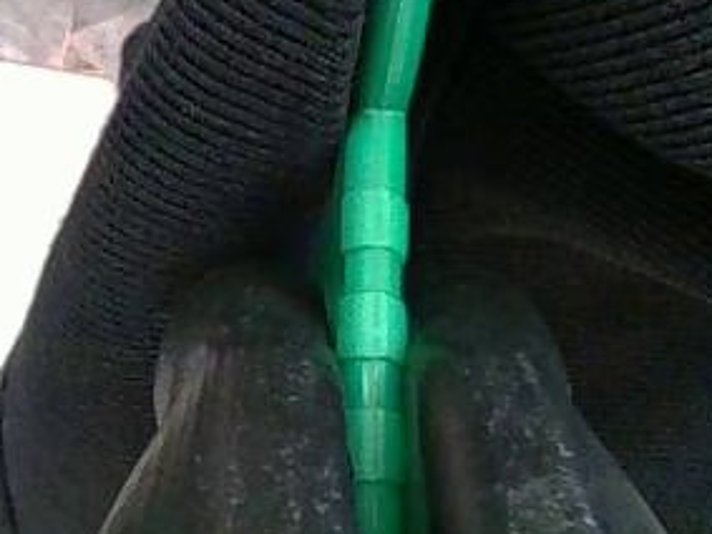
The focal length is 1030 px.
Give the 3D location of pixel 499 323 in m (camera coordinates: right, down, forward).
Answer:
(0.011, 0.005, 0.083)

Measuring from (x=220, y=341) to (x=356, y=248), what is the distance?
1.4 cm

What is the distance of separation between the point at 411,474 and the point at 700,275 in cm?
4.7

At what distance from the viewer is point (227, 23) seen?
7.8 centimetres

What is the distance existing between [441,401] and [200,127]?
0.031m

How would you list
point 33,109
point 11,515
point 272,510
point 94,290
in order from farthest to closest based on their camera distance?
point 33,109 > point 11,515 > point 94,290 > point 272,510

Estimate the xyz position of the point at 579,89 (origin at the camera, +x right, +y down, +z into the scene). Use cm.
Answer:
(1.9, -1.5, 8.9)

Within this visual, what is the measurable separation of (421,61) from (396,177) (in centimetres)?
1.4

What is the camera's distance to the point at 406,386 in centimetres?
7.9

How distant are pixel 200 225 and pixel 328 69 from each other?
0.019 m

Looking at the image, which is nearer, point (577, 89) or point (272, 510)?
point (272, 510)

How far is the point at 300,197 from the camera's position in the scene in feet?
0.297

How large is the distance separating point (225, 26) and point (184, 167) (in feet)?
0.046

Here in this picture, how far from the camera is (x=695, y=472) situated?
0.143 meters

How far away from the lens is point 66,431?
0.119 meters

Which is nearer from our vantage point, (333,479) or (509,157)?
(333,479)

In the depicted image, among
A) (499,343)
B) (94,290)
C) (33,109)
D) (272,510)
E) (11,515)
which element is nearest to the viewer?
(272,510)

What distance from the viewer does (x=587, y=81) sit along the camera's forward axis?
0.089 m

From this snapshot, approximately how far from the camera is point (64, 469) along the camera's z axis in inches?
4.89

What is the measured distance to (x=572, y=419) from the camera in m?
0.071

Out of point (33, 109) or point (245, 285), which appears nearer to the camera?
point (245, 285)

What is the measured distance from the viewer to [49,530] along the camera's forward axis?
0.444ft

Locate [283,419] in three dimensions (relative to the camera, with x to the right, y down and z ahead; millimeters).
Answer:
(-5, 10, 67)
